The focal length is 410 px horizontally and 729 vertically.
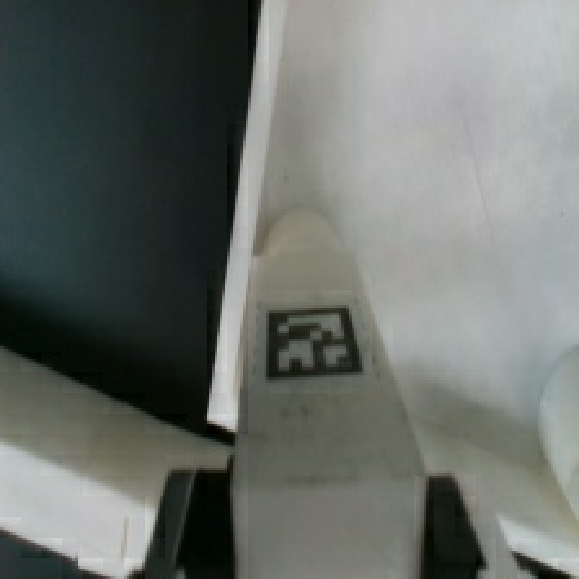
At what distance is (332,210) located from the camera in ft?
0.485

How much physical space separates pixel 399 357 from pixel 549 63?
77 mm

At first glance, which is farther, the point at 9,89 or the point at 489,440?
the point at 489,440

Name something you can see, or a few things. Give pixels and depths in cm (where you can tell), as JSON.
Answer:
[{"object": "panel", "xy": [453, 156], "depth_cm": 14.5}, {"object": "leg", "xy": [316, 345]}]

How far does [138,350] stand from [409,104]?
0.113m

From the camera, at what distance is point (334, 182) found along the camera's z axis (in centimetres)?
14.6

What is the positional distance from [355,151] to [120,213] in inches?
3.36

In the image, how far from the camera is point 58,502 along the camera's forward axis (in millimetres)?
136

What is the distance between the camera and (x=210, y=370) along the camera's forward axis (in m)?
0.161

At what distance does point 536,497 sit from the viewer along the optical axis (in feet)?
0.519

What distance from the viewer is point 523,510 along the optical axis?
0.150 metres

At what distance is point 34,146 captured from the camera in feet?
0.469

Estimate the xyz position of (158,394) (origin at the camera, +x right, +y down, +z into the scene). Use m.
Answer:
(-0.053, 0.024, 0.162)

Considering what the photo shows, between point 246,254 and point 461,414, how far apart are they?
0.099 meters

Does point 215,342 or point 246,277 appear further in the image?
point 215,342

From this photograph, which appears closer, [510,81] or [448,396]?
[510,81]

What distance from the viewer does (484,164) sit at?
146 mm

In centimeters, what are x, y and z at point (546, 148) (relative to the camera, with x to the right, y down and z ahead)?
(9.0, -2.7, 14.5)
